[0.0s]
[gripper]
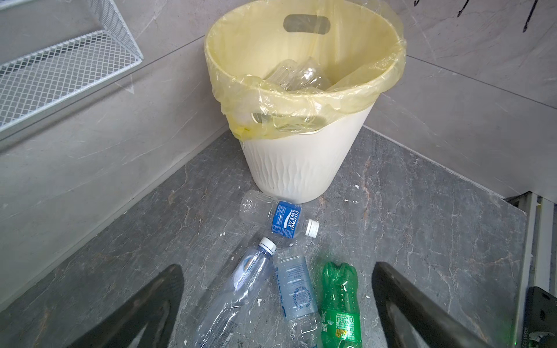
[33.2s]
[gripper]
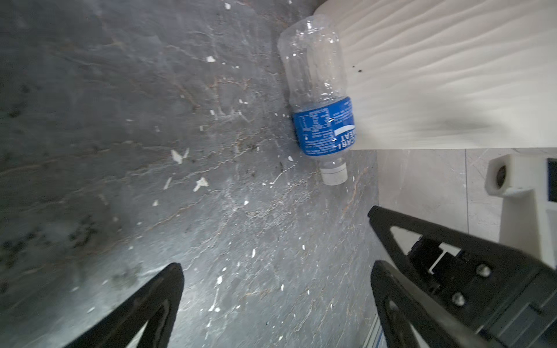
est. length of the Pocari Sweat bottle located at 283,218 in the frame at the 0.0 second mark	16.0 cm
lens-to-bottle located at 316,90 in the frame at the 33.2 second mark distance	18.7 cm
